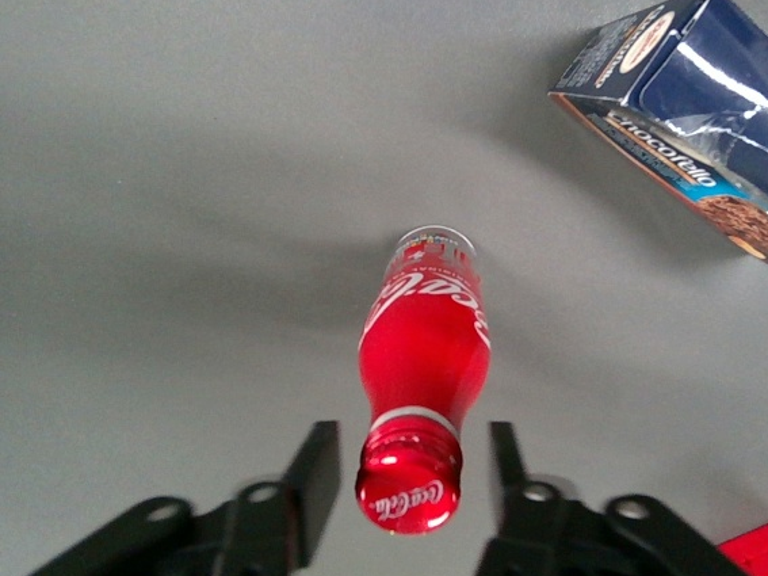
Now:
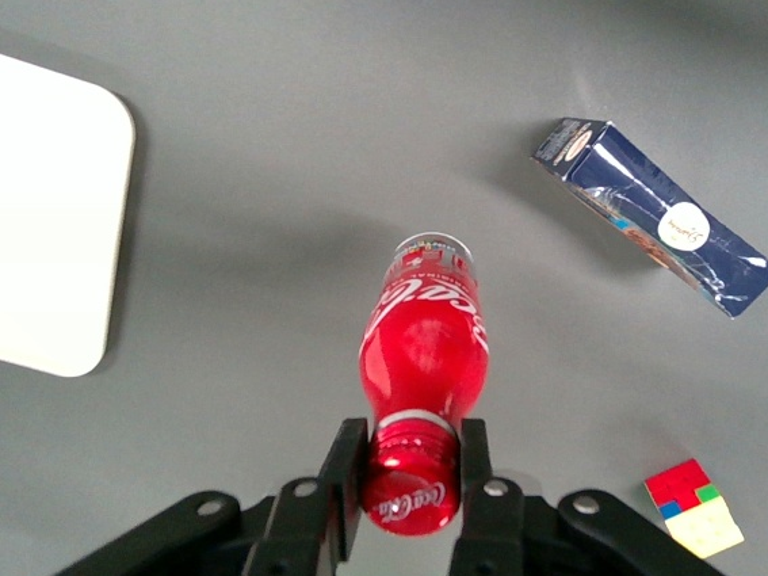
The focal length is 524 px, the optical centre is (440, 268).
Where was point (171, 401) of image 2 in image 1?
[51, 463]
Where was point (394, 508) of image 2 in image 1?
moved
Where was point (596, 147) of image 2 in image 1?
[685, 39]
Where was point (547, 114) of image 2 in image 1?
[574, 24]
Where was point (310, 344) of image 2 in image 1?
[238, 380]
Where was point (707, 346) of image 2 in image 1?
out of view
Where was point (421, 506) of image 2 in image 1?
moved
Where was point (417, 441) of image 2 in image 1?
moved
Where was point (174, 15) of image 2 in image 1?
out of view
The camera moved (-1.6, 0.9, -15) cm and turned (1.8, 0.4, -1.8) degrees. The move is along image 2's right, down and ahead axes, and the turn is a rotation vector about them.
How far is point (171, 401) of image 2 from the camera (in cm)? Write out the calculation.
Match in image 1: (51, 463)
Lens distortion: small
Corrected for the turn = (51, 463) rotated by (-1.8, -0.4, 1.8) degrees = (34, 470)
Shift in x = 34 − 171 = -137 px
Pixels from centre = 34 − 440 = -406 px
Depth = (focal length × move right − pixels from centre × move ahead) ÷ shift = (524 × (-1.6) − (-406) × (-15)) ÷ (-137) = (-838.4 − 6090) ÷ (-137) = -6928.4 ÷ (-137) = 50.6 cm
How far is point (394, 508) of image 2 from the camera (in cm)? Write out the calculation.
Match in image 1: it moved, so can't triangulate
Depth ≈ 13.3 cm
